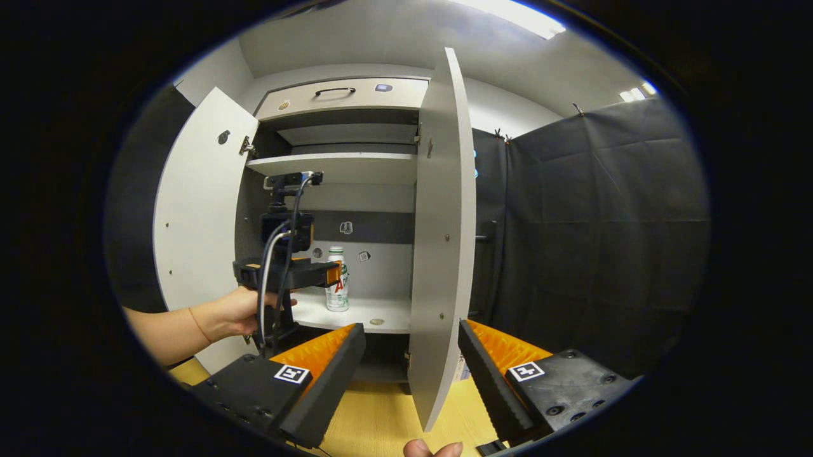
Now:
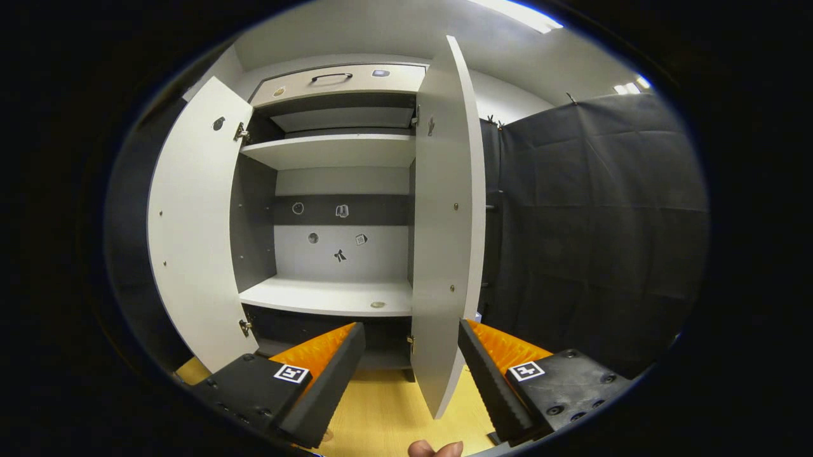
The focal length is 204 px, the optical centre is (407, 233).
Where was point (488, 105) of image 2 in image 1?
[496, 118]
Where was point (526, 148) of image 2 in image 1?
[533, 163]
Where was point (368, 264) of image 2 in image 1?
[370, 281]
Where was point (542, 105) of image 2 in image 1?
[550, 116]
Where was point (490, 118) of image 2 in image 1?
[497, 132]
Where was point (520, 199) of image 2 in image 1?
[526, 216]
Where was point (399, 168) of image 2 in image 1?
[402, 185]
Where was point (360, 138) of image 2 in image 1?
[362, 157]
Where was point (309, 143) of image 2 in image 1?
[313, 161]
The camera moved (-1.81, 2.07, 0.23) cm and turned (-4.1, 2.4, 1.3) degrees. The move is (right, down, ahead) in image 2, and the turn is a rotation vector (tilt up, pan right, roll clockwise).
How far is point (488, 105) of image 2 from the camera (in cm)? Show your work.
Match in image 1: (496, 118)
Lens distortion: too large to triangulate
Estimated depth ≈ 128.7 cm
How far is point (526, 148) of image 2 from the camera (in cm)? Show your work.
Match in image 1: (533, 163)
Lens distortion: too large to triangulate
Estimated depth ≈ 100.5 cm
